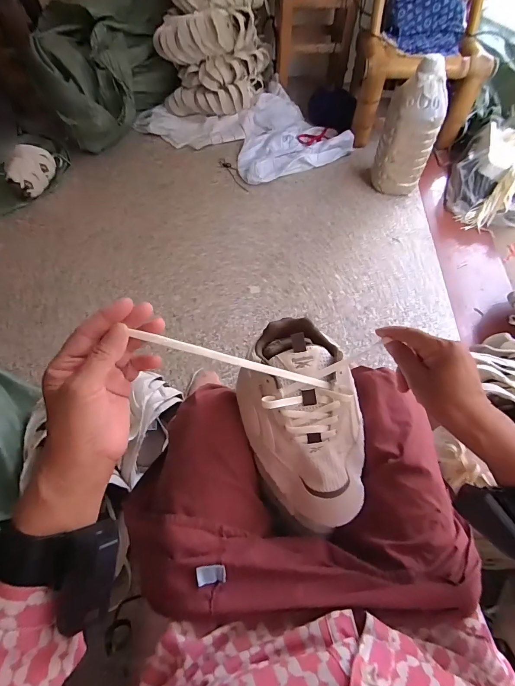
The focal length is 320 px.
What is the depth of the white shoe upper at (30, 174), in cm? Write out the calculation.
Endpoints: (47, 150), (22, 194)
Real span ~ 19.7 cm
Span in pixels = sqrt((47 - 22)**2 + (194 - 150)**2) = 51 px
Distance = focal length * real span / span in pixels = 320 * 19.7 / 51 = 123.6 cm
